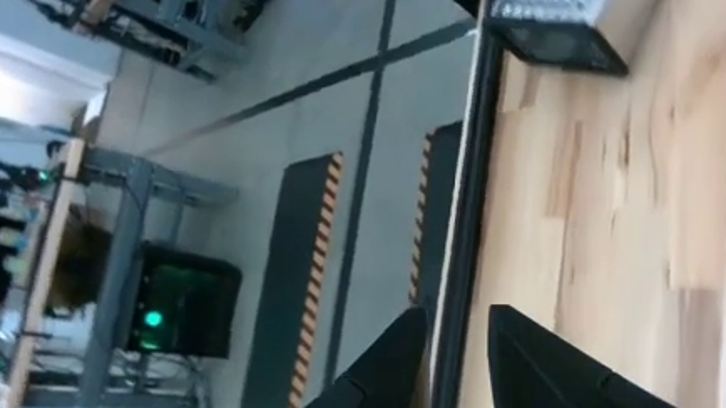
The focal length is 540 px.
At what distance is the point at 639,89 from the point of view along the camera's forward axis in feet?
1.467

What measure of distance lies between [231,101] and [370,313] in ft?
6.991

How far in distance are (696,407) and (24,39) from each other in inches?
207.65

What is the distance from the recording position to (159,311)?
2732 mm

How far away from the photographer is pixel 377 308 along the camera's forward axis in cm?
199.6

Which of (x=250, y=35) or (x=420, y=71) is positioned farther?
(x=250, y=35)

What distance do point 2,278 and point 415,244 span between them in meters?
2.325

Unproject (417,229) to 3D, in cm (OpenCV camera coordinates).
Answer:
(19.6, 9.3, 192.1)

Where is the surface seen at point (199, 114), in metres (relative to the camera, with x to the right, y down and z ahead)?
(-1.161, -0.637, 4.036)

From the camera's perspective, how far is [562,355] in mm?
77

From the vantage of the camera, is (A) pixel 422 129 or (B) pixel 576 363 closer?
(B) pixel 576 363

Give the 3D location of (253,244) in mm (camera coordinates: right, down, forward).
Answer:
(-568, 218, 2891)

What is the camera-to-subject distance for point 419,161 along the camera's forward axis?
2004mm

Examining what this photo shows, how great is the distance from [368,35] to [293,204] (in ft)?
2.825

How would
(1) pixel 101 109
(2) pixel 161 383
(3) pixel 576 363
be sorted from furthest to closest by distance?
(1) pixel 101 109 > (2) pixel 161 383 > (3) pixel 576 363

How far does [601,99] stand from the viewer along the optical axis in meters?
0.475

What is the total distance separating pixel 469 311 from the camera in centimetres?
52.8

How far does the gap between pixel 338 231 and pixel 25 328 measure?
144.3 centimetres

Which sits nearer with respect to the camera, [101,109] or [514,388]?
[514,388]

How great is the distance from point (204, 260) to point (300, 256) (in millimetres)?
661

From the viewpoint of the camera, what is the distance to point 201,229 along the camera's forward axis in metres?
3.490

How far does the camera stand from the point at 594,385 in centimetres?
6.7

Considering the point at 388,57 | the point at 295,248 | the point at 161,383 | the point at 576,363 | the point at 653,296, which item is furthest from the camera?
the point at 161,383
